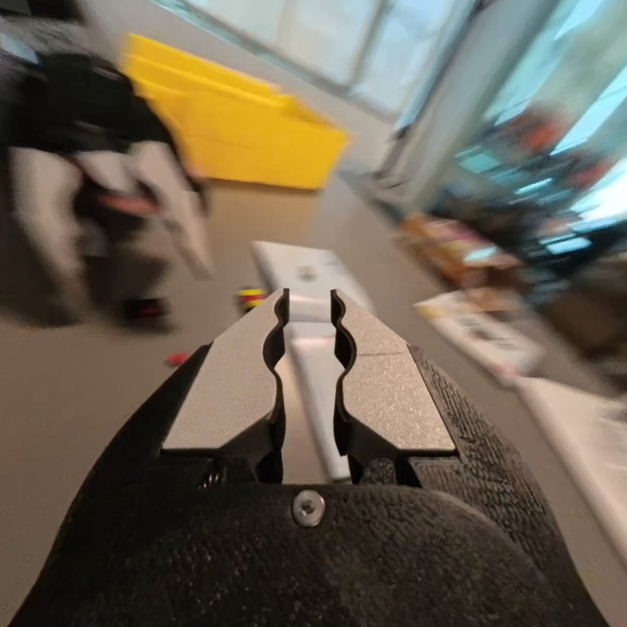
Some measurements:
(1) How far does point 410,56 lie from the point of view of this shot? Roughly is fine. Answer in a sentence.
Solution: The distance from the camera to point 410,56 comes out to 9 ft.
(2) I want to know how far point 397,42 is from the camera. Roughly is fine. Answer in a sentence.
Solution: The camera sees point 397,42 at a depth of 9 ft.
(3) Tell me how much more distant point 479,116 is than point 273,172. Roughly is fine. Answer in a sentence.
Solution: The range offset of point 479,116 beyond point 273,172 is 8 ft.
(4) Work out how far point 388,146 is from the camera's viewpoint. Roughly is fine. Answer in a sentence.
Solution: Point 388,146 lies at roughly 11 ft from the camera.
